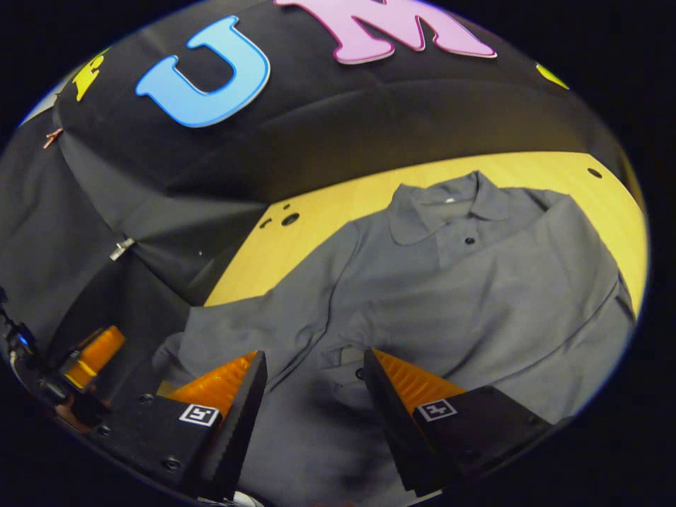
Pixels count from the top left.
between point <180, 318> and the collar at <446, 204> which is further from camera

Point <180, 318> is the farther one.

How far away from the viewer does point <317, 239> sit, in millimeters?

About 441 millimeters.

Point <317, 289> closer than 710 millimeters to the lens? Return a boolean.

true

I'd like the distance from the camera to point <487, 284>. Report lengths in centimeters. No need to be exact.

Depth: 22 centimeters.

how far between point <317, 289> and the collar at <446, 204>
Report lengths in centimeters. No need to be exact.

Around 27 centimeters, point to point.

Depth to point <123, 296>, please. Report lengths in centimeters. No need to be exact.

It's 46 centimeters away.

